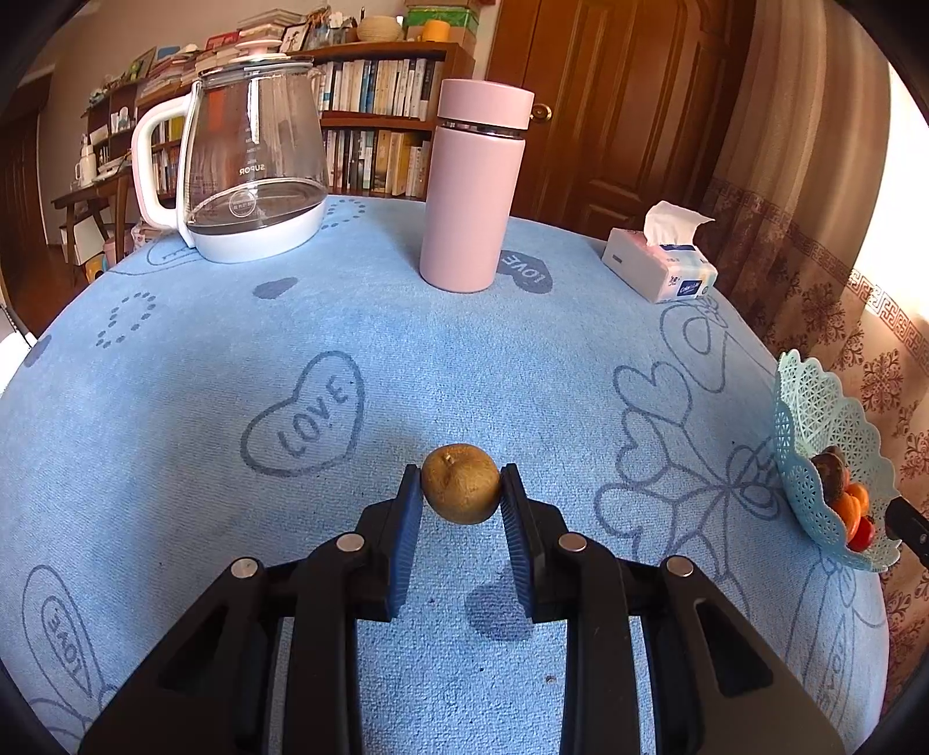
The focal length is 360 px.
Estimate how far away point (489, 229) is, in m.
0.243
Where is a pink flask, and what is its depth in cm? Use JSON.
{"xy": [482, 126], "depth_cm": 18.4}
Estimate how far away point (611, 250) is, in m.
0.361
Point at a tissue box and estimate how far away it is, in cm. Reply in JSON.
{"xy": [669, 271], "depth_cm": 29.9}
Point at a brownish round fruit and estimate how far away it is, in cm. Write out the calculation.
Position in the image: (459, 475)
Opposite edges: (461, 443), (461, 524)
Apparent span = 524 - 443 = 81 px
Actual span ≈ 2.6 cm
Distance = focal length * actual span / apparent span = 360 * 2.6 / 81 = 11.6 cm
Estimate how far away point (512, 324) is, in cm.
24.8
